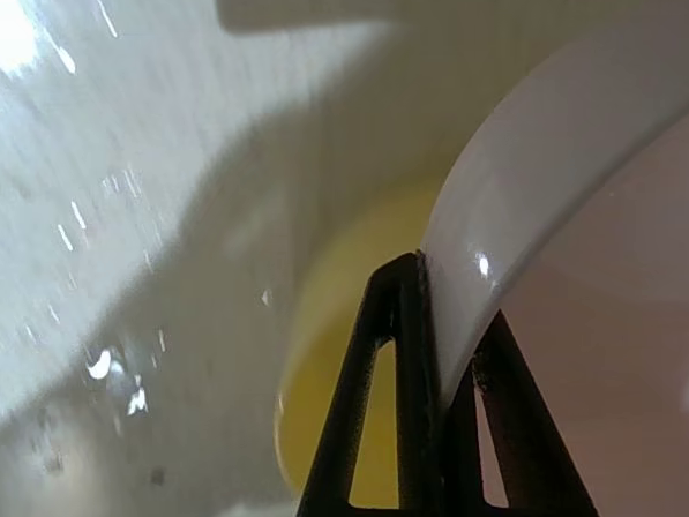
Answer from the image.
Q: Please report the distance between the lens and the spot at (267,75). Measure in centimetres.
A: 19.2 centimetres from the camera.
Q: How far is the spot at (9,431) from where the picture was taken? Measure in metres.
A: It's about 0.236 metres away.
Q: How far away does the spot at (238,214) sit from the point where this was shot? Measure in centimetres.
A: Its depth is about 21.1 centimetres.
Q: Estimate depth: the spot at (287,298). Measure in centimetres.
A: 22.9 centimetres from the camera.
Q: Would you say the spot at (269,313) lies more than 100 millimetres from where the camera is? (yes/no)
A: yes
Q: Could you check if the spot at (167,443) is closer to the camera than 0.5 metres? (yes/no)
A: yes
